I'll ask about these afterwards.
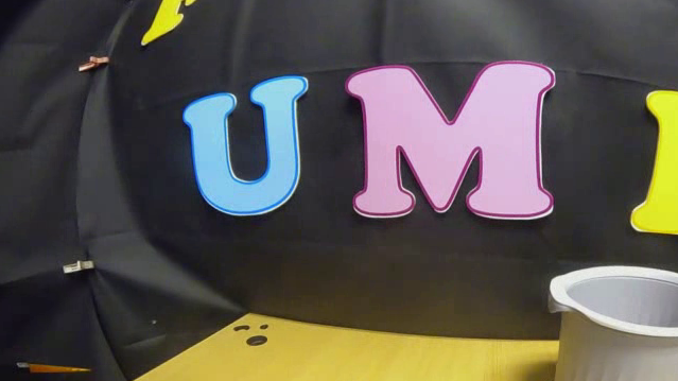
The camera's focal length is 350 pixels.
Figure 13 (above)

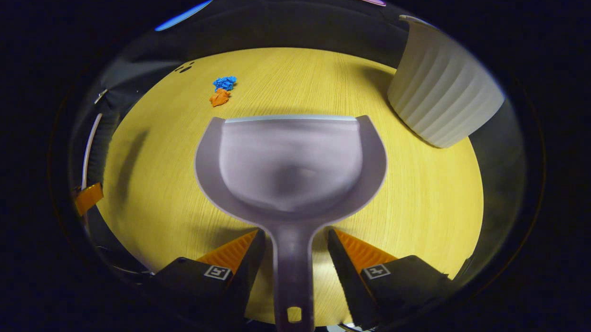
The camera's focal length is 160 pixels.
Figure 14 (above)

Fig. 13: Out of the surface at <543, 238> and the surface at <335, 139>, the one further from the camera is the surface at <335, 139>.
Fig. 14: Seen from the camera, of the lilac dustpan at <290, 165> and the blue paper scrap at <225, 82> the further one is the blue paper scrap.
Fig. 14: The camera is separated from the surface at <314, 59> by 11.5 inches.
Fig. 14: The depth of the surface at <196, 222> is 5.4 inches.
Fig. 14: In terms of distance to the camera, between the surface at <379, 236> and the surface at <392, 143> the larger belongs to the surface at <392, 143>.
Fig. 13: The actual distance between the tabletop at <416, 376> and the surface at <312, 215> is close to 16.0 inches.
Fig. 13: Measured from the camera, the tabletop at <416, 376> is 19.8 inches away.
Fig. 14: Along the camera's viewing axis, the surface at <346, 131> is 6.8 inches out.
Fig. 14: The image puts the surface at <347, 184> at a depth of 5.9 inches.
